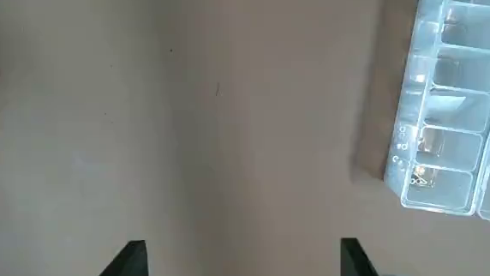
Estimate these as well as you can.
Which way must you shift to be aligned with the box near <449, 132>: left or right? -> right
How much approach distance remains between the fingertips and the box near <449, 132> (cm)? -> 34.6
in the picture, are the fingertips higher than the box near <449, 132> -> no
